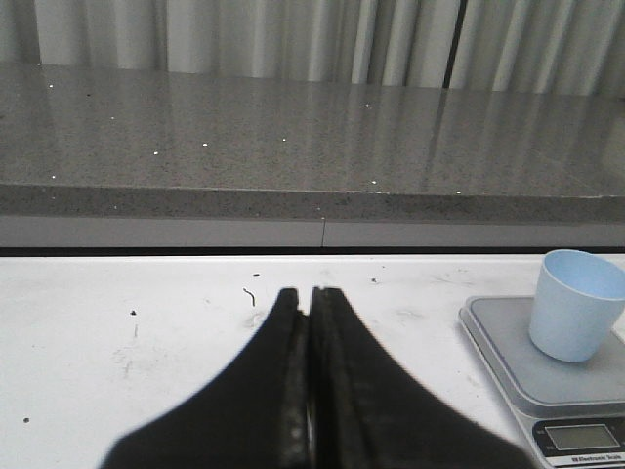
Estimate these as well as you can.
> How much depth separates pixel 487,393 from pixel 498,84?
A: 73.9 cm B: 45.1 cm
A
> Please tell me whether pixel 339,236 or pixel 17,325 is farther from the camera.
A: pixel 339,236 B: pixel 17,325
A
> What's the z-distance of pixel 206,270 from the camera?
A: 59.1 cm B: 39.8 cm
A
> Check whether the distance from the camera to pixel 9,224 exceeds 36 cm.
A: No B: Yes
B
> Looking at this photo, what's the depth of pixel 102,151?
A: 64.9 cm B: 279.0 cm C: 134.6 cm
A
